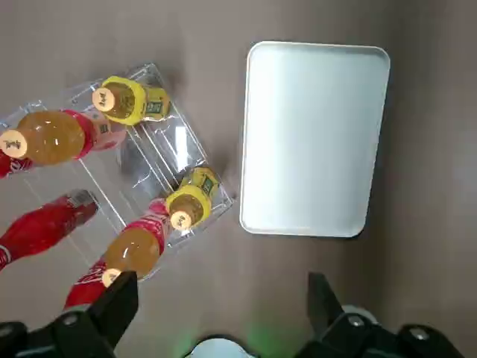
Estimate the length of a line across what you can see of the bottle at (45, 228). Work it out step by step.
Physical span ≈ 5.0 cm
Opposite edges: (36, 210), (53, 245)
Span in the image = √((53 - 36)² + (245 - 210)²) = 39 px
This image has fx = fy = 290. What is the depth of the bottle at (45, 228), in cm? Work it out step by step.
Depth = focal length × physical span / span in the image = 290 × 5.0 / 39 = 37.2 cm
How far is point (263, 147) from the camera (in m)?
0.578
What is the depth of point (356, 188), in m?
0.597
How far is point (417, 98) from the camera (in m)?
0.552
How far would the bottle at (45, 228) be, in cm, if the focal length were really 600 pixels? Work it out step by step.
Depth = focal length × physical span / span in the image = 600 × 5.0 / 39 = 76.9 cm
